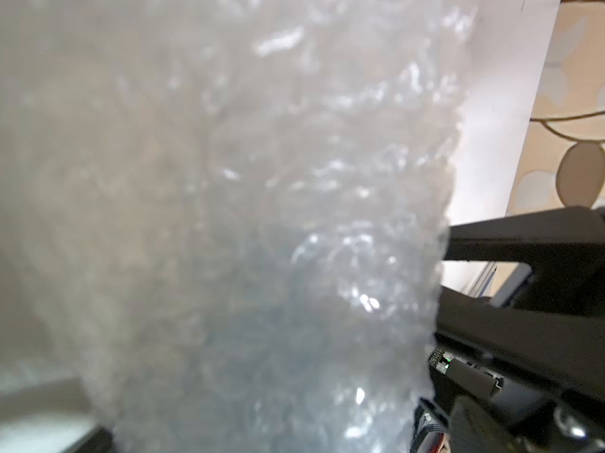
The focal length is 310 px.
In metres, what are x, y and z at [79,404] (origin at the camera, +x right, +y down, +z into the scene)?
(-0.056, 0.042, 0.078)

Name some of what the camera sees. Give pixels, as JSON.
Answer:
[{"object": "bubble wrap", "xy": [268, 248]}]

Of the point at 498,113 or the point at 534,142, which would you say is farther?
the point at 534,142

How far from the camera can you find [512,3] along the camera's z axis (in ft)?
0.788

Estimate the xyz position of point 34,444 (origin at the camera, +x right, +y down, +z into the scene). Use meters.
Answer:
(-0.063, 0.048, 0.072)

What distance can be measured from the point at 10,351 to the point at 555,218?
0.555 ft

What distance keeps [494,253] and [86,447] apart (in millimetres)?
136

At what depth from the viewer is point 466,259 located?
0.385ft

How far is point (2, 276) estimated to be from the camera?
6.1 centimetres

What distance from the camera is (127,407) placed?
0.075m

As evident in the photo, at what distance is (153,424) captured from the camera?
0.078m

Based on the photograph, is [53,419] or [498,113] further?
[498,113]

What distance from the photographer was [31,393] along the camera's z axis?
0.227 ft

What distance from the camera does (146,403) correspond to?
7.6 cm

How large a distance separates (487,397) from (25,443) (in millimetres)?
134

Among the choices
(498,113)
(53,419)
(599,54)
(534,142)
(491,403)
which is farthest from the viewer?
(534,142)

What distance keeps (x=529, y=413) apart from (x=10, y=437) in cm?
14.2

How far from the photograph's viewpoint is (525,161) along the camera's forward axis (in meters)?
0.499
